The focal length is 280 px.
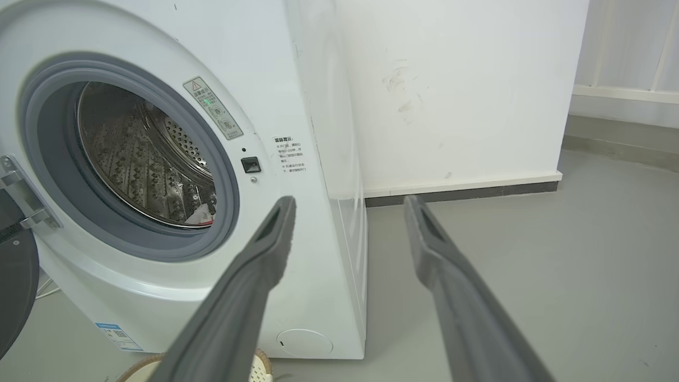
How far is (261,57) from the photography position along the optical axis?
287 millimetres

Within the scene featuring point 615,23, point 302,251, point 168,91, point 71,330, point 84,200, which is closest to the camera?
point 168,91

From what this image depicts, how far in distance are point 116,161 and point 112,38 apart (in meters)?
0.406

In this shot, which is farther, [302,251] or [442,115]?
[442,115]

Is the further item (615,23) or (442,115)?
(615,23)

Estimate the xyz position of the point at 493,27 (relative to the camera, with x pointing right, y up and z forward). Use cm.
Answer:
(43.3, 46.0, 74.9)

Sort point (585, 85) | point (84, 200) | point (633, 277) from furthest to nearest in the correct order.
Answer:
point (585, 85) > point (633, 277) > point (84, 200)

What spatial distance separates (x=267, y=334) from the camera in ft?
1.832

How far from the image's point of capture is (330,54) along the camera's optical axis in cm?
49.7

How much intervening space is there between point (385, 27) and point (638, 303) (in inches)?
36.43

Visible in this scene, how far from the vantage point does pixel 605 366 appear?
491 millimetres

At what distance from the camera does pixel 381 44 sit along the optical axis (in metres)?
0.804

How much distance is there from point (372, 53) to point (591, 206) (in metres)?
0.865

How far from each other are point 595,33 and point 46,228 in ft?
6.195

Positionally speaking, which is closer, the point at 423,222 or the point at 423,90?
the point at 423,222

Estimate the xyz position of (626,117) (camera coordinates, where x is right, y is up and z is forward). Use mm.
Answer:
(1298, 334, 1169)

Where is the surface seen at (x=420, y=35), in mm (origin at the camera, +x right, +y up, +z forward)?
(233, 450, 781)

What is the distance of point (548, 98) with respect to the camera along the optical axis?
2.715 ft

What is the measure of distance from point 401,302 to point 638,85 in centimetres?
138.7

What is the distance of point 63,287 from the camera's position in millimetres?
559

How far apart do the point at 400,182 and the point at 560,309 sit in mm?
593

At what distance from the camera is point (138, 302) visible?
1.804 ft

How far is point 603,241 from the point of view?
2.432 feet
